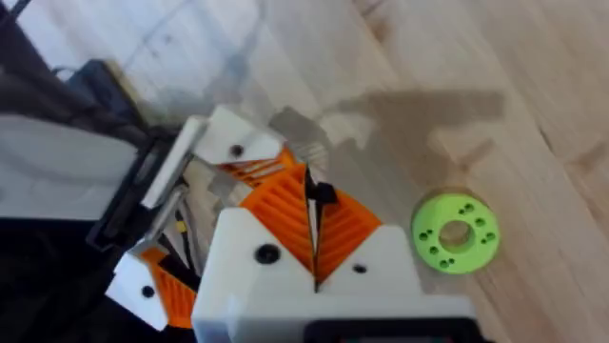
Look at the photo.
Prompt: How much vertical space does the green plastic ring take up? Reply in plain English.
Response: Its top is 2.1 centimeters up.

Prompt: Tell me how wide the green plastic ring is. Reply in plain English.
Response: Something like 8.7 centimeters.

